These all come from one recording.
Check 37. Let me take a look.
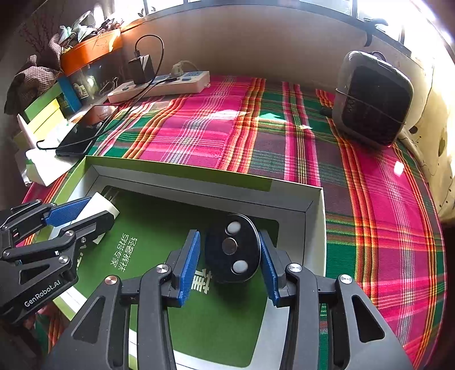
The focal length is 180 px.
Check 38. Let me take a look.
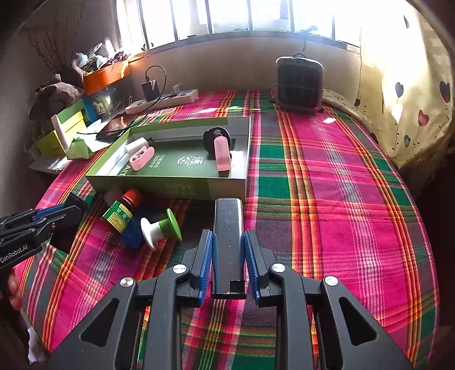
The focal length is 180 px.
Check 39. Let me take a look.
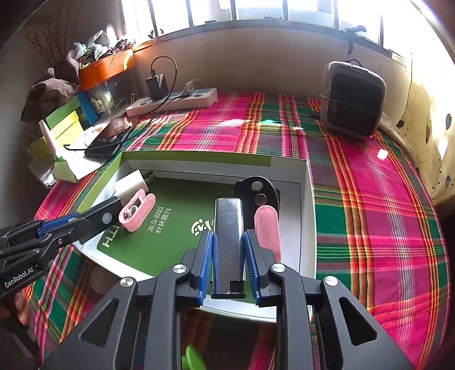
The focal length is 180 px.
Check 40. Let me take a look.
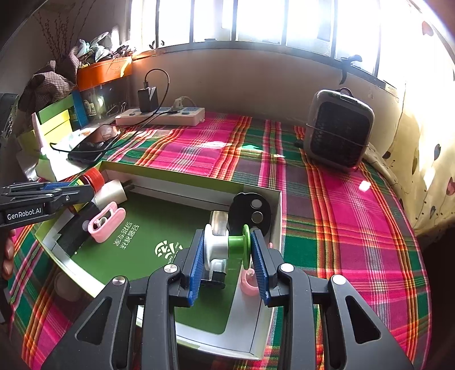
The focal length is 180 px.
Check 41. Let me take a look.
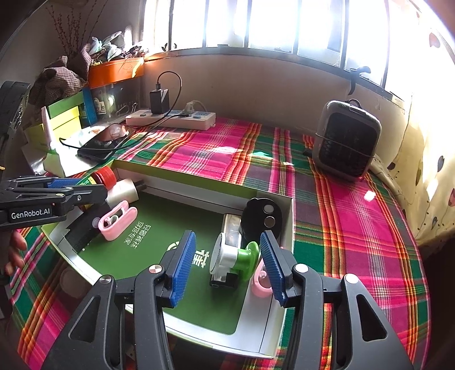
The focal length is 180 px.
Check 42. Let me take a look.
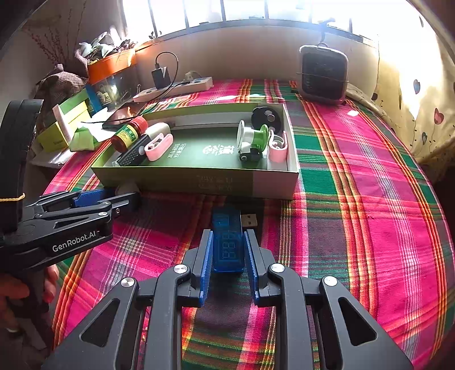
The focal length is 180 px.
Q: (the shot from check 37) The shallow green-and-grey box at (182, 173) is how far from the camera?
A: Approx. 13.4 cm.
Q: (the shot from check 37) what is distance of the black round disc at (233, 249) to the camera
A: Approx. 10.2 cm.
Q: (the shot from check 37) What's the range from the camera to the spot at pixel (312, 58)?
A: Approx. 27.6 cm.
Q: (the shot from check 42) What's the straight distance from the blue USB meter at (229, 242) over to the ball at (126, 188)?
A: Approx. 12.6 cm.
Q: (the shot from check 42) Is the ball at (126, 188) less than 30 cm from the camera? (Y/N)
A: Y.
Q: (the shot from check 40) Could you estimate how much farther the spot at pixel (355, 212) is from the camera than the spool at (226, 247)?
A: Approx. 8.7 cm.
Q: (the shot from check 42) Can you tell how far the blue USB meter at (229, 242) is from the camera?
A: Approx. 12.1 cm.
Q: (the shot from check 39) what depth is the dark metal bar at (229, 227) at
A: Approx. 12.4 cm.
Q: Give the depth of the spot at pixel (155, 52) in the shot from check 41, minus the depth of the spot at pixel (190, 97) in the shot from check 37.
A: 18.3 cm.
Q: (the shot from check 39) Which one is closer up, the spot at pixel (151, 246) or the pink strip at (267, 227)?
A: The pink strip at (267, 227).
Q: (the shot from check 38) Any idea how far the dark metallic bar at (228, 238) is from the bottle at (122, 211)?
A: Approx. 12.4 cm.
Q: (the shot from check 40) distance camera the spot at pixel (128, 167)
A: Approx. 19.5 cm.
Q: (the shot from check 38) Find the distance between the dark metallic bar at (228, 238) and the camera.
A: Approx. 11.1 cm.
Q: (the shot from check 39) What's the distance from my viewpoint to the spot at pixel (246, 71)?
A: Approx. 41.0 cm.
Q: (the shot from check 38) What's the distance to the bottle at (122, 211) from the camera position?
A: Approx. 16.3 cm.
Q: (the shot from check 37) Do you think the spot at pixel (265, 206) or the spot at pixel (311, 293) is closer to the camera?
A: The spot at pixel (311, 293).
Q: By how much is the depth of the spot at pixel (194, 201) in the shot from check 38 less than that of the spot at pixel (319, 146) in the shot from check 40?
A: 6.7 cm.
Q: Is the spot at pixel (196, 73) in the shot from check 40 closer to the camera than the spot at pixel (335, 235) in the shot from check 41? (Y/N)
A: N.
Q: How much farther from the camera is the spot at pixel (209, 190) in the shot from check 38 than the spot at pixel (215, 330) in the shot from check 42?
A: 8.9 cm.
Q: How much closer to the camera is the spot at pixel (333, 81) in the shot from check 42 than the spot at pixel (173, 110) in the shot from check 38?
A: 17.1 cm.
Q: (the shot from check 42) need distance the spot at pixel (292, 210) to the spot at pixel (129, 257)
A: Approx. 15.3 cm.
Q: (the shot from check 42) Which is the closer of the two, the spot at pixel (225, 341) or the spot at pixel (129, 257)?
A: The spot at pixel (225, 341).
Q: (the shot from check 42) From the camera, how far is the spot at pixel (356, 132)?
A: Approx. 22.9 cm.
